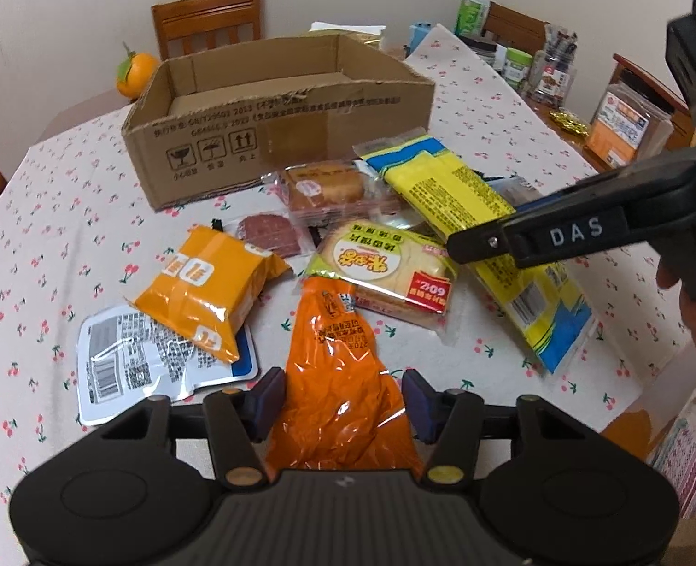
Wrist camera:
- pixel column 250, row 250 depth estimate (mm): 187
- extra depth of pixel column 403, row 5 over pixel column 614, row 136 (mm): 749
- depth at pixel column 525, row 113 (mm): 418
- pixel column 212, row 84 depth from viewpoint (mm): 389
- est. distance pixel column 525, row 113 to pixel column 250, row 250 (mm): 460
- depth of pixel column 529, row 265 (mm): 127
